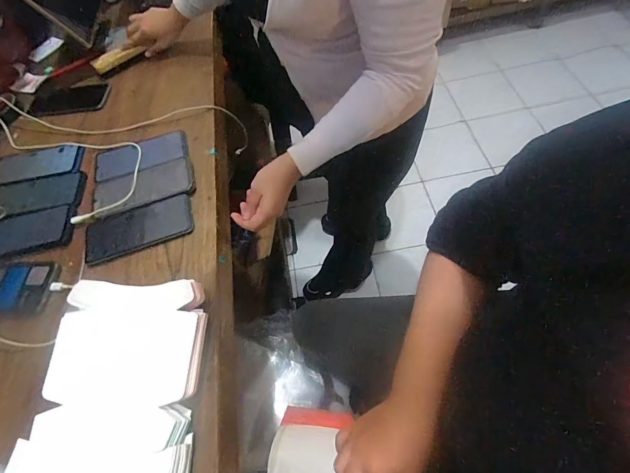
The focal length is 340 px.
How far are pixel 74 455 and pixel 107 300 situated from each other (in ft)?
0.551

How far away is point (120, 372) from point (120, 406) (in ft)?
0.128

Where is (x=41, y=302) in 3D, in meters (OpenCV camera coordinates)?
(-0.380, 0.091, 0.482)

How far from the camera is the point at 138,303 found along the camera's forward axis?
440mm

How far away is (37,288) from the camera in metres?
0.489

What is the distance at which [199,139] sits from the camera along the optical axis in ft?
1.989

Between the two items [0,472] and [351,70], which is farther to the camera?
[351,70]

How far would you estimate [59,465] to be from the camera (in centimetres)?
36.5

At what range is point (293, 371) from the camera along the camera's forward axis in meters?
0.815

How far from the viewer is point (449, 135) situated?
1479 millimetres

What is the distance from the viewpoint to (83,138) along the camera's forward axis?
24.96 inches

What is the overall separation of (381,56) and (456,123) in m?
1.179

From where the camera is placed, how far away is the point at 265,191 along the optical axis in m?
0.469

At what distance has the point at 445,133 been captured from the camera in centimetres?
148.2

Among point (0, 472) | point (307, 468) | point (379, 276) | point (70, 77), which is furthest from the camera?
point (379, 276)

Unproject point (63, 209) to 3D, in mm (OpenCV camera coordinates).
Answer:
(-399, -43, 549)

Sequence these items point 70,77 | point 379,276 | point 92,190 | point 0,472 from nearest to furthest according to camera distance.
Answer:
point 0,472 → point 92,190 → point 70,77 → point 379,276

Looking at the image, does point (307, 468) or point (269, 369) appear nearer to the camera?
point (307, 468)

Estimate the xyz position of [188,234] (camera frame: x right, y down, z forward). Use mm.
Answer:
(-190, -3, 517)

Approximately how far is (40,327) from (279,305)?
0.792 metres

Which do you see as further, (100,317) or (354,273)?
(354,273)

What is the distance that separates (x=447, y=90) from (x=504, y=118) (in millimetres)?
279

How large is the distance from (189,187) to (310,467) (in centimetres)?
46.0
